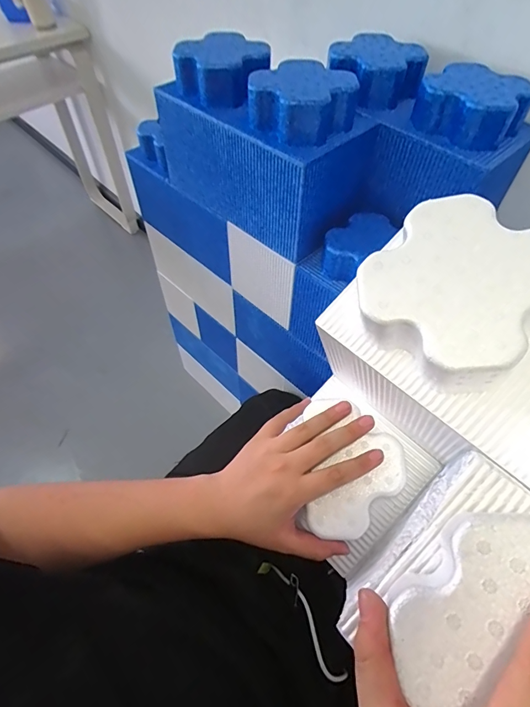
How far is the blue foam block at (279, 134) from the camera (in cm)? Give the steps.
Endpoints: (155, 93), (368, 165)
Actual span ≈ 33.0 cm
Span in pixels = √((368 - 155)² + (165 - 93)²) = 225 px
Focal length ≈ 390 px
Depth = focal length · actual span / span in pixels = 390 · 33.0 / 225 = 57.2 cm
